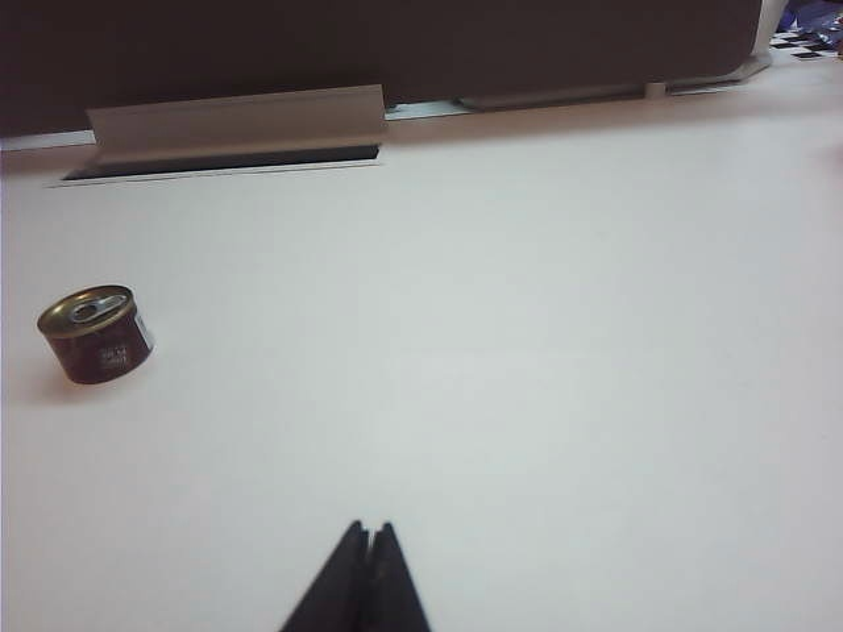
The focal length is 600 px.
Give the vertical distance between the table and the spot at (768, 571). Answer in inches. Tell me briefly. It's 0.0 inches up.
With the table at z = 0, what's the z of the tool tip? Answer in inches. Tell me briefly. The drop is 5.3 inches.
